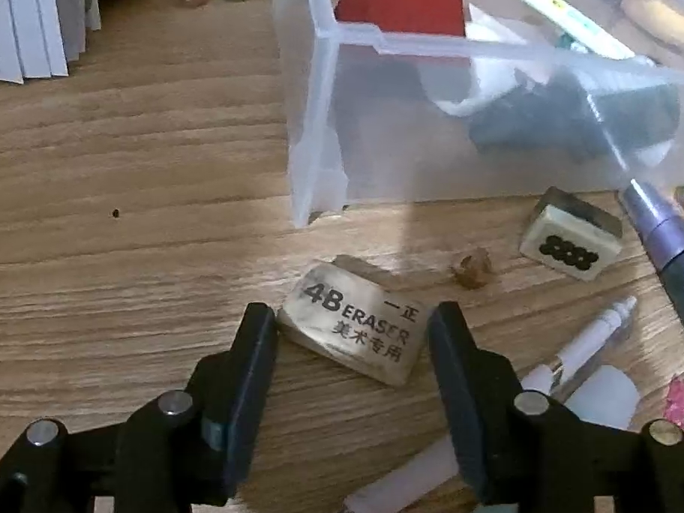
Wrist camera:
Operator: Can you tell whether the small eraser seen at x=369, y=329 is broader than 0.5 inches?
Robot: yes
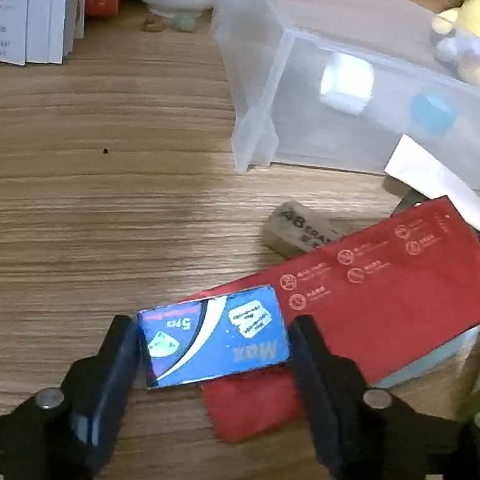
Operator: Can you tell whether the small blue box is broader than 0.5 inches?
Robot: yes
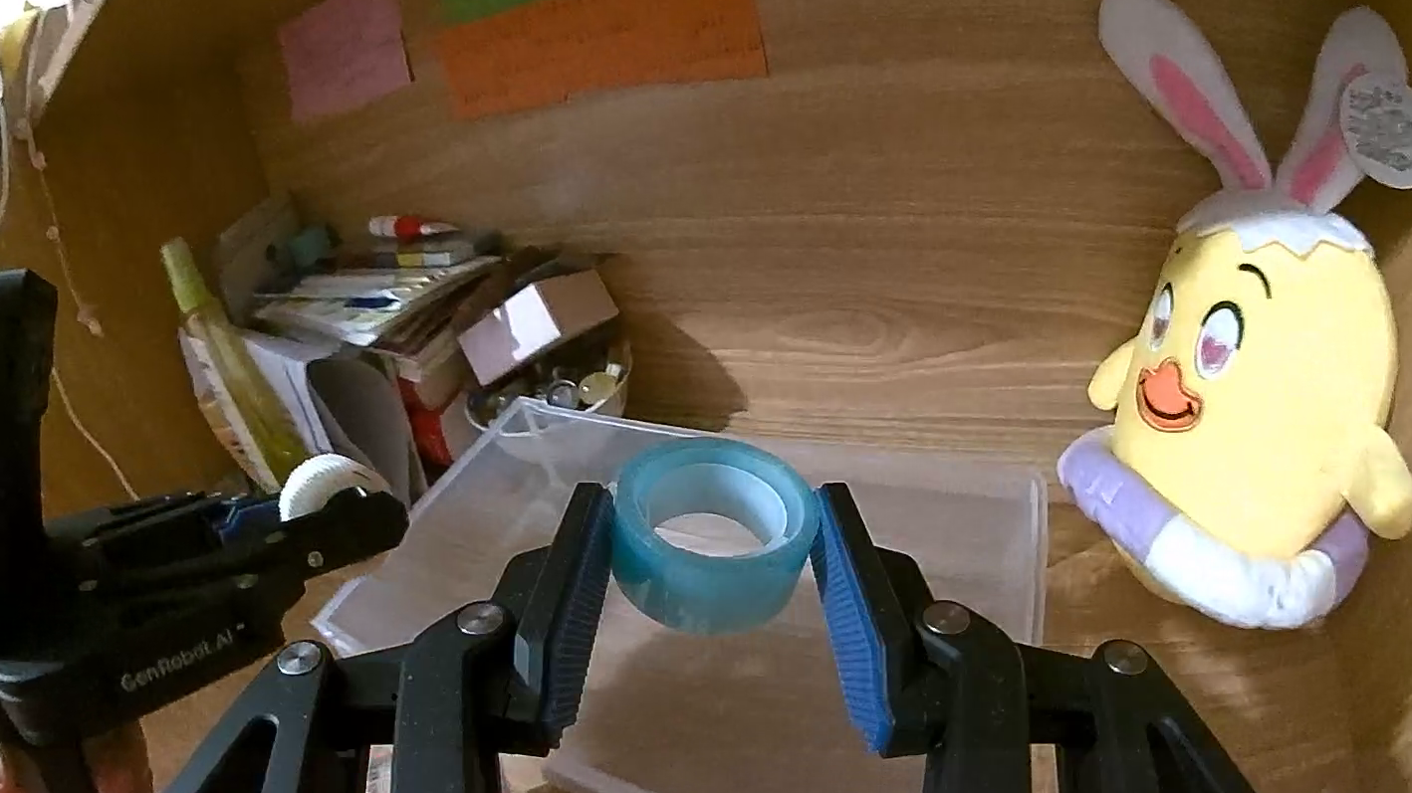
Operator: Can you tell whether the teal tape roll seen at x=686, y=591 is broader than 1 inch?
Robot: yes
